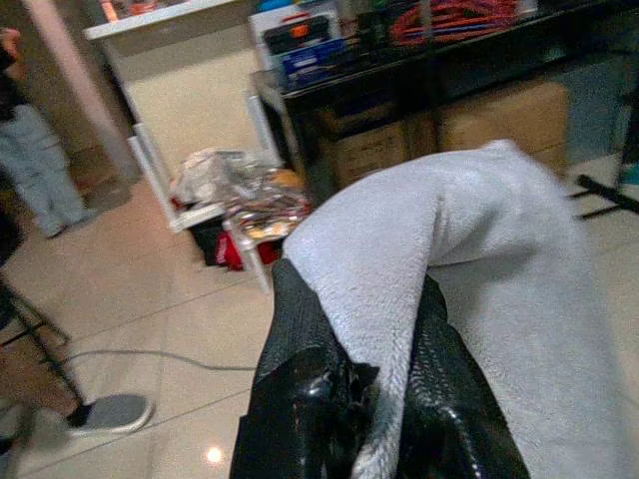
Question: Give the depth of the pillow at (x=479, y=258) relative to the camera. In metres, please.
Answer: approximately 0.103 metres

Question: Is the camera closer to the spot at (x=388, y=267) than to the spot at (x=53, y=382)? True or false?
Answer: true

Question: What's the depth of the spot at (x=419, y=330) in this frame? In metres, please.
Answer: approximately 0.064 metres

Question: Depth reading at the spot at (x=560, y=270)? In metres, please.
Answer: approximately 0.108 metres

